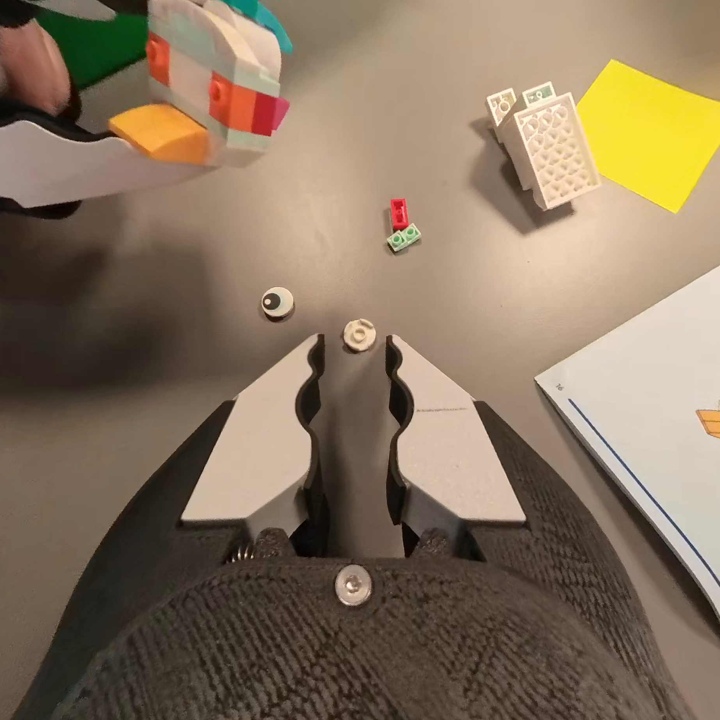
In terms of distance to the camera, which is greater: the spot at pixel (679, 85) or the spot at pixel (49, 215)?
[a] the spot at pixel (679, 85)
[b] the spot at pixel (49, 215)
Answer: a
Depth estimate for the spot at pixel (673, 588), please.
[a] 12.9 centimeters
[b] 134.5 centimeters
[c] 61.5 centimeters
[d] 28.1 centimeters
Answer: a
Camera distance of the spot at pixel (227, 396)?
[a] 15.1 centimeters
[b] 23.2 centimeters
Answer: a
